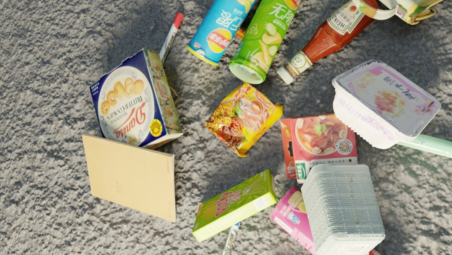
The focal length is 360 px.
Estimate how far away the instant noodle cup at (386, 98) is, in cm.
55.8
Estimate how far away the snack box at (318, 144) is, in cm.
61.2
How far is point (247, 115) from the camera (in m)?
0.659
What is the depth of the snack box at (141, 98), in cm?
72.5
